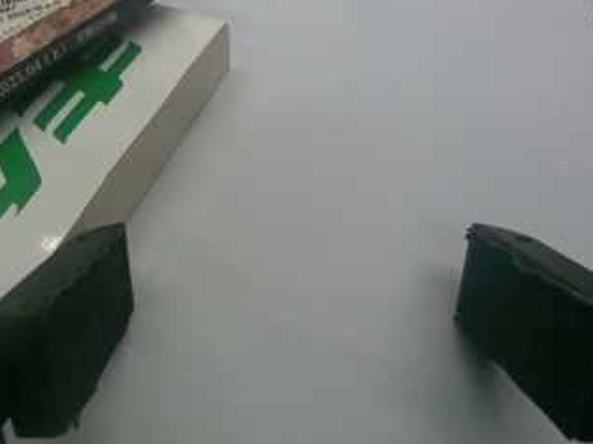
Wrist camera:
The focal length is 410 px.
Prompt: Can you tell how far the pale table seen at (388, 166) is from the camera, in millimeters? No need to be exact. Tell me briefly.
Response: Around 124 mm.

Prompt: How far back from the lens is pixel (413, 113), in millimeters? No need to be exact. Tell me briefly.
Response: Roughly 135 mm.

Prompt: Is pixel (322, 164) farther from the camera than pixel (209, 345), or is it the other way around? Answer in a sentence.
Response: I think pixel (322, 164).

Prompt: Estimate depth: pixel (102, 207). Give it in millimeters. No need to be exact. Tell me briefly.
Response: Somewhere near 95 mm.

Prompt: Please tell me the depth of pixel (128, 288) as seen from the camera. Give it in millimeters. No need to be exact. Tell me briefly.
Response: Roughly 84 mm from the viewpoint.

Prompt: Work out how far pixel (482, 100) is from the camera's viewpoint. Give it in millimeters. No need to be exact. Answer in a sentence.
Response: The camera is 139 mm from pixel (482, 100).

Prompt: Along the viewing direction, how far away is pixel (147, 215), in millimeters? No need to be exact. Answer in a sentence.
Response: The camera is 111 mm from pixel (147, 215).

